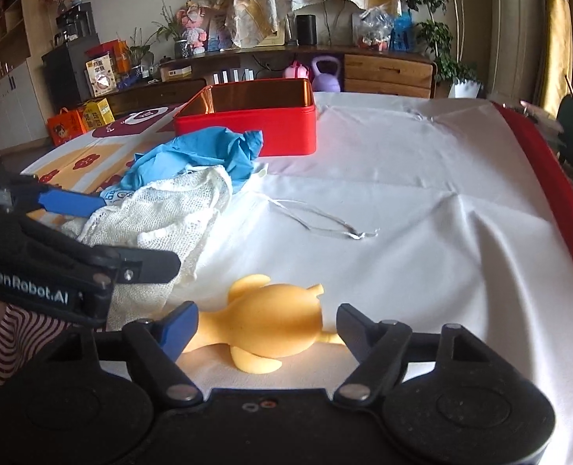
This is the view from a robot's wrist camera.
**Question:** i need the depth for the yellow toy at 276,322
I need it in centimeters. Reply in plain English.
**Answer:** Measured from the camera, the yellow toy at 276,322 is 14.6 centimeters away.

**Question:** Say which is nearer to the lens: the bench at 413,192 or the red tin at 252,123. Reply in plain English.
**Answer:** Between the bench at 413,192 and the red tin at 252,123, the one that comes first in depth is the bench.

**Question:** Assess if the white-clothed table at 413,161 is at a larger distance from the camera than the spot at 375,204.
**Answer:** yes

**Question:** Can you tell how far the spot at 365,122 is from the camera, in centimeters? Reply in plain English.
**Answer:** In camera coordinates, the spot at 365,122 has a depth of 44.1 centimeters.

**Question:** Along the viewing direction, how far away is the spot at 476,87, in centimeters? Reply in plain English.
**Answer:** The distance from the camera to the spot at 476,87 is 128.6 centimeters.

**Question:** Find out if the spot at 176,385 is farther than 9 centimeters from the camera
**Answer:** no

